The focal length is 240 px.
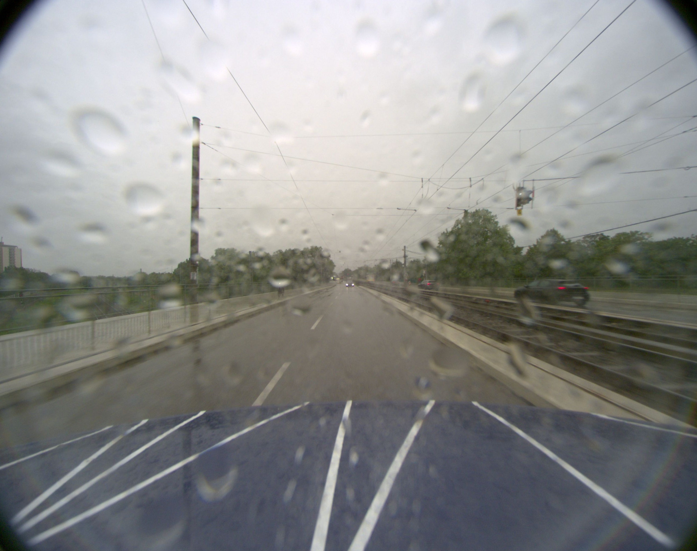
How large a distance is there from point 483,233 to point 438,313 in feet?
130

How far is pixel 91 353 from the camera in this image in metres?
5.32

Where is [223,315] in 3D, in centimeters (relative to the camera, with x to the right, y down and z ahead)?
(-546, 162, 1055)

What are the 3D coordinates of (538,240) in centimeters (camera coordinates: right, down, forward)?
(4021, -814, 5221)

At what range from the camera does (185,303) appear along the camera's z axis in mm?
13509

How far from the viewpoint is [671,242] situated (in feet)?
176

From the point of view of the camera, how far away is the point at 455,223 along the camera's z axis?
161ft

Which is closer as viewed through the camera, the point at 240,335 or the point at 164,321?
the point at 240,335

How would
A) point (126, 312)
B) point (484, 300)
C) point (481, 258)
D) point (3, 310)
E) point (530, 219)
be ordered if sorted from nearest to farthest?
1. point (3, 310)
2. point (126, 312)
3. point (530, 219)
4. point (484, 300)
5. point (481, 258)

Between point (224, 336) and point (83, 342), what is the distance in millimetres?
3219

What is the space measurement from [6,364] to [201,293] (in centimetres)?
1067

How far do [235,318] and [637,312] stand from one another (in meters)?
17.7

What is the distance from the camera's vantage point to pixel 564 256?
48.4 meters

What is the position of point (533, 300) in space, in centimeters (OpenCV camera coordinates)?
(1100, 131, 1465)

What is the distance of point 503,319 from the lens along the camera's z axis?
8827 mm

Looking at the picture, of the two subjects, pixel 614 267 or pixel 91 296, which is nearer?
pixel 91 296

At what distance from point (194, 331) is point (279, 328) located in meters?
2.51

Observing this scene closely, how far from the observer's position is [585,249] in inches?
2952

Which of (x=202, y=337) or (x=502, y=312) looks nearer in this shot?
(x=202, y=337)

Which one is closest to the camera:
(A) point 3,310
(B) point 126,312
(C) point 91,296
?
(A) point 3,310

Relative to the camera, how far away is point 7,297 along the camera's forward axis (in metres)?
6.47

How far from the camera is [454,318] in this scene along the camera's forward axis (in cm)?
959

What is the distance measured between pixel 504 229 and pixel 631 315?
121 feet
